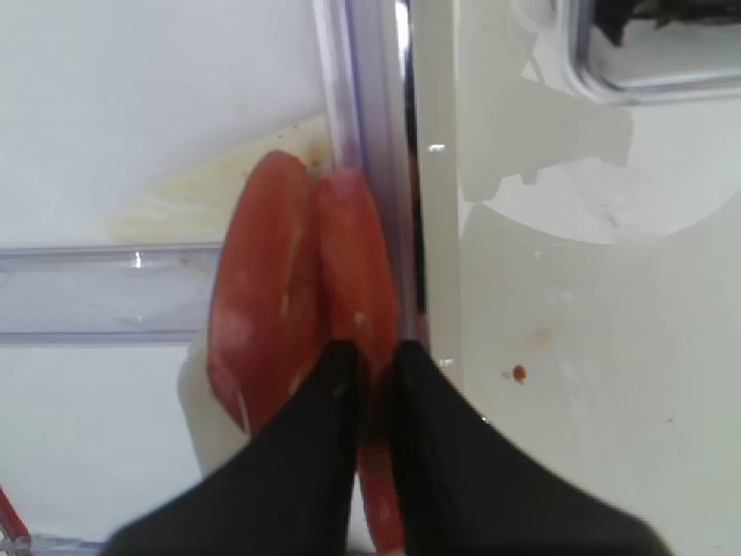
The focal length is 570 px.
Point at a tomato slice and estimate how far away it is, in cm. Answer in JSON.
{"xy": [266, 290], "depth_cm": 11.3}
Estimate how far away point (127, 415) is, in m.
0.20
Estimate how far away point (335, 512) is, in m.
0.08
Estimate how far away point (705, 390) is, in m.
0.17
